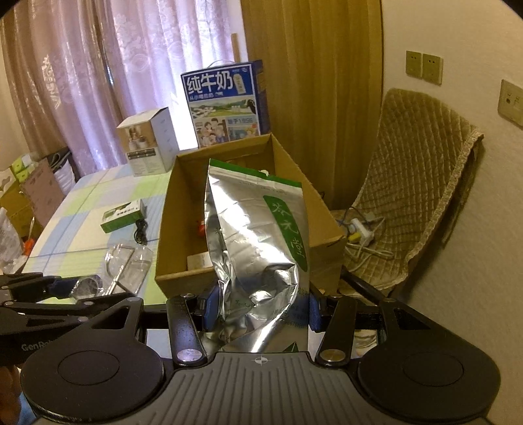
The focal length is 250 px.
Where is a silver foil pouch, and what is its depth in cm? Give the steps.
Position in the image: (257, 226)
Opposite edges: (210, 256), (308, 254)
Size in the image = √((308 − 210)² + (256 − 254)²) = 98 px
Real size ≈ 5.1 cm
Distance from the camera = focal length × real size ÷ size in the image = 250 × 5.1 ÷ 98 = 13.0 cm
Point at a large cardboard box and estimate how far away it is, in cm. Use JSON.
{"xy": [262, 152], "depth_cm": 51.0}
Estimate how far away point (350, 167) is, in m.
0.956
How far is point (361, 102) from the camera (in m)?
0.773
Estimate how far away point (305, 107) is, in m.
0.769
